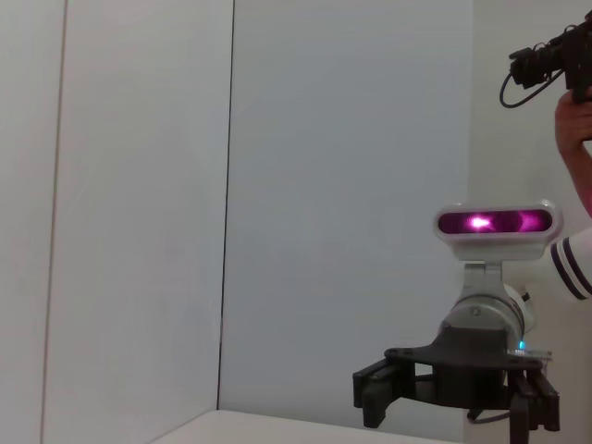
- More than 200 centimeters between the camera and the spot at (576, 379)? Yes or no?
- no
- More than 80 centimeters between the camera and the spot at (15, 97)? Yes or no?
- no
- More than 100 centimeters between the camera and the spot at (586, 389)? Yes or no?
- yes
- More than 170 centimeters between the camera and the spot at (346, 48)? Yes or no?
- no
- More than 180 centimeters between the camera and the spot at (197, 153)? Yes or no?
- no
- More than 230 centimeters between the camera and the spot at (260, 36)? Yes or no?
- no
